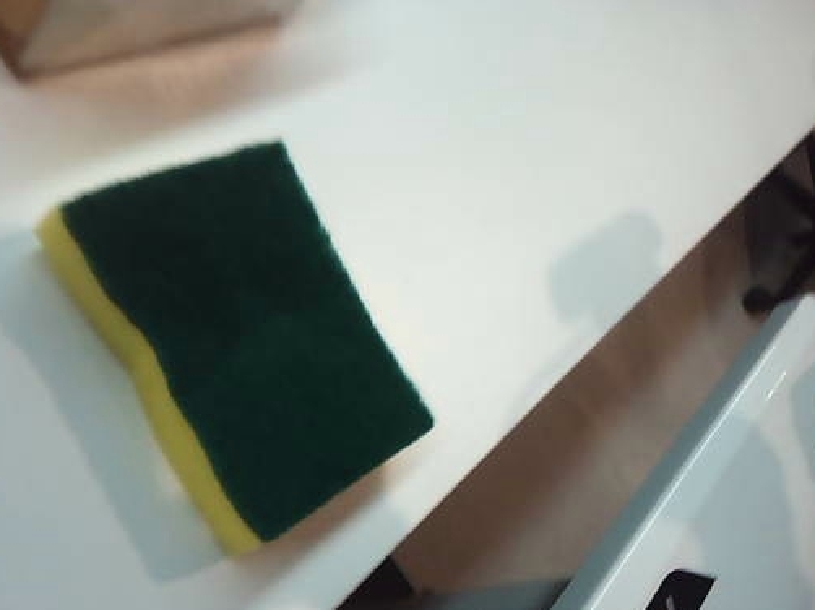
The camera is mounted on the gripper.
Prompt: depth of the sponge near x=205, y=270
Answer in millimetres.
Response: About 200 mm

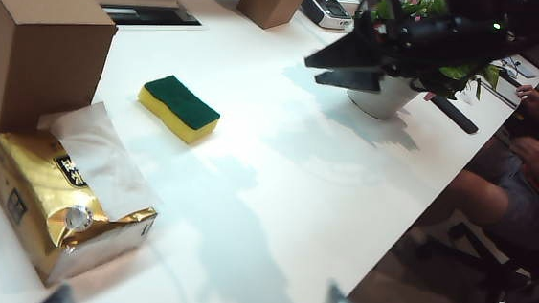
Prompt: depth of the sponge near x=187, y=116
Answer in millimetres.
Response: About 602 mm

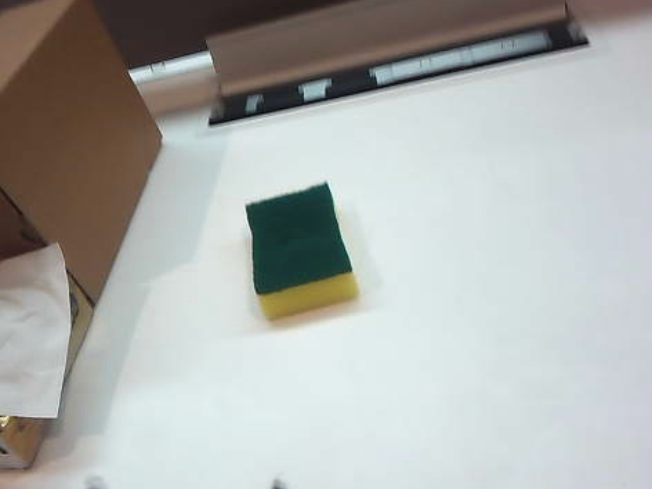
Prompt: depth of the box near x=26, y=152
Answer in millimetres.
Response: About 460 mm

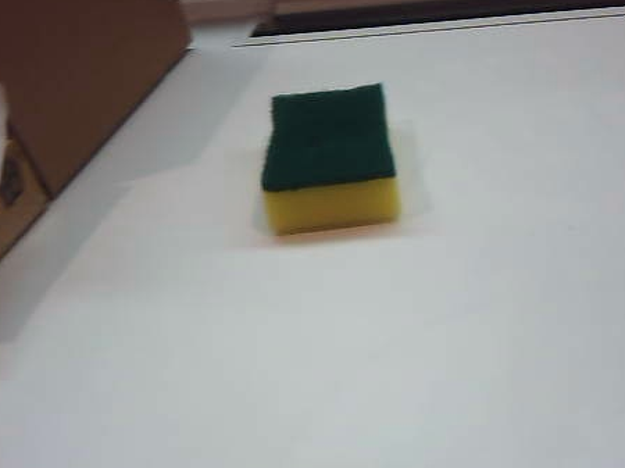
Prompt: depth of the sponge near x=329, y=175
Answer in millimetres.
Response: About 318 mm

